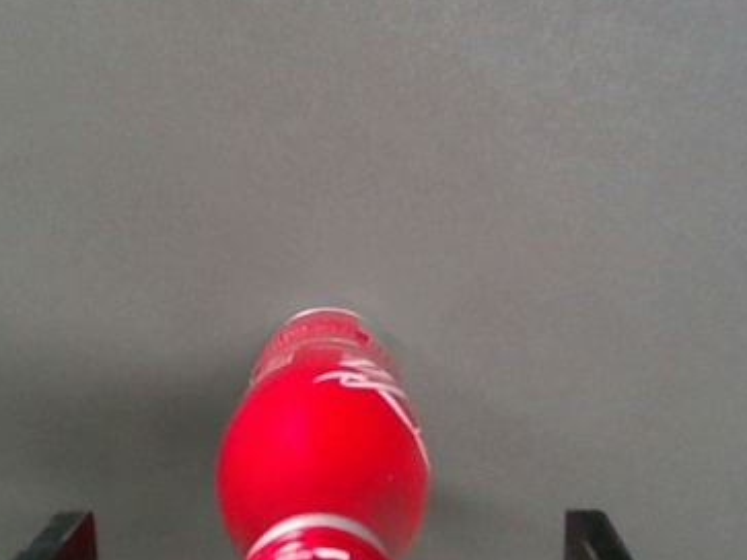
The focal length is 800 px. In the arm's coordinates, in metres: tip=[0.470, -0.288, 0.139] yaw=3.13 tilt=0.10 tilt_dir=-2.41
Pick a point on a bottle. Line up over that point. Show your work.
Bottle: at (322, 550)
Where the gripper would land: (321, 524)
Error right in the image ≈ 0.000 m
Error up in the image ≈ 0.011 m (as if seen from straight overhead; perspective puts the point's pixel below the landing spot)
Image right, in the arm's axes = (cos(yaw), sin(yaw)) = (cos(3.13), sin(3.13)) = (-1.000, 0.012)
Image up, in the arm's axes = (-sin(yaw), cos(yaw)) = (-0.012, -1.000)
Move = error right × image right + error up × image up = 0.000 × (-1.000, 0.012) + 0.011 × (-0.012, -1.000) = (0.000, -0.011) m
Target = tip + move = (0.470, -0.288) + (0.000, -0.011) = (0.470, -0.299) m
Length of the move = √(0.000² + (-0.011)²) = 0.011 m
Already lined up (within 0.02 m)? 0.011 < 0.02, so yes
